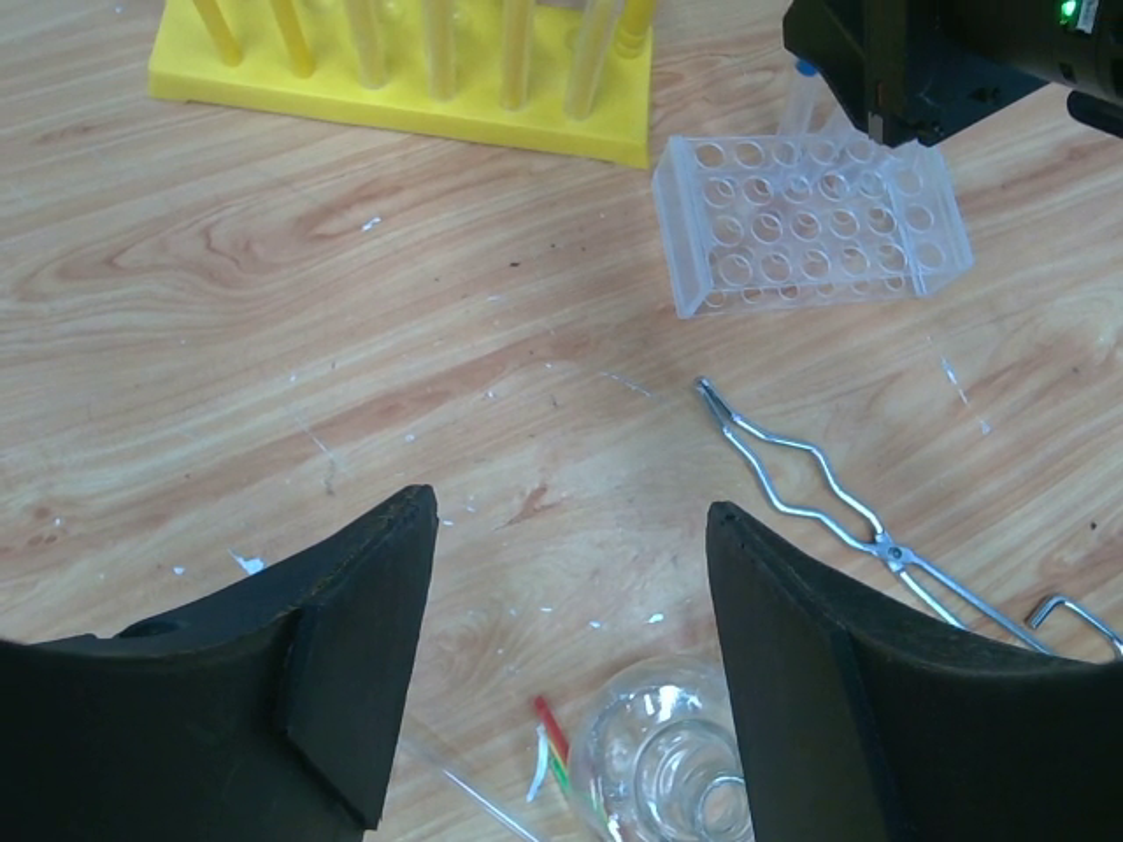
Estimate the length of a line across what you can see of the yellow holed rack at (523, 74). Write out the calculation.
Actual span ≈ 23.1 cm
Edge pixels: (149, 66), (649, 84)
Apparent span = √((649 - 149)² + (84 - 66)²) = 500 px
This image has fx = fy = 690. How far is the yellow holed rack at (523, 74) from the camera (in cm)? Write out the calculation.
Depth = focal length × actual span / apparent span = 690 × 23.1 / 500 = 31.9 cm
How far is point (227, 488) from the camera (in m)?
0.28
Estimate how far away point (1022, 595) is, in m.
0.31
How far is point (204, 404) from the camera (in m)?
0.29
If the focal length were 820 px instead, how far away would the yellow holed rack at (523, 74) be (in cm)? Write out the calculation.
Depth = focal length × actual span / apparent span = 820 × 23.1 / 500 = 37.9 cm
